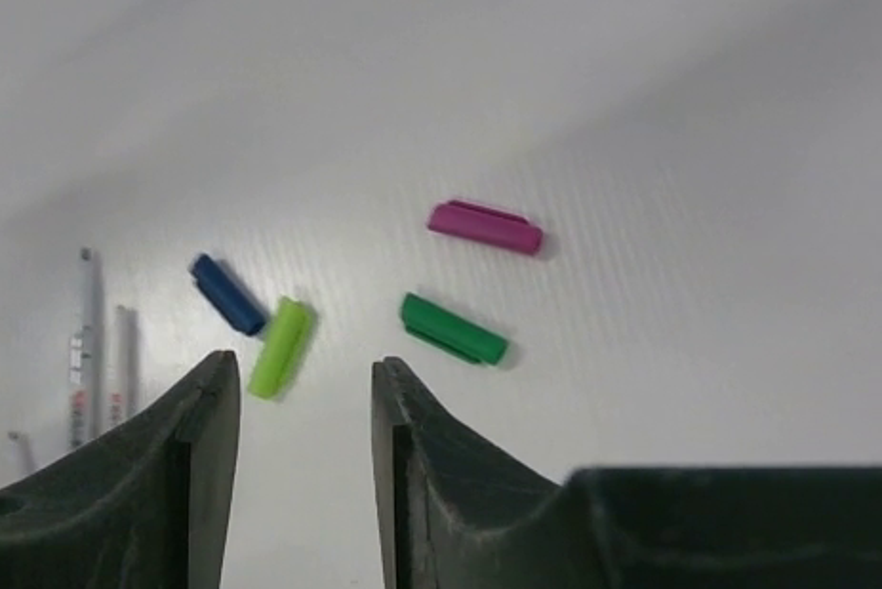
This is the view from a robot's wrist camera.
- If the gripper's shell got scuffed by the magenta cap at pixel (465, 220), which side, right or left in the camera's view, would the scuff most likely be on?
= right
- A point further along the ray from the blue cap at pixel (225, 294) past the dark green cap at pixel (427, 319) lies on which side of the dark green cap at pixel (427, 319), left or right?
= right
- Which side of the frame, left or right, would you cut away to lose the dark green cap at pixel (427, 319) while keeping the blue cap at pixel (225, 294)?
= right
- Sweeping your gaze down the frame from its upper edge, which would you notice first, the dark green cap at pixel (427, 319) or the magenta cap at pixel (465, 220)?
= the magenta cap
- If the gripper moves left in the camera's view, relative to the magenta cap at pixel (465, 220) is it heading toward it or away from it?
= away from it
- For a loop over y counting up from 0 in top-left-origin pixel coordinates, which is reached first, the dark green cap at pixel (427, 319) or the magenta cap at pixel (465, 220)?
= the magenta cap
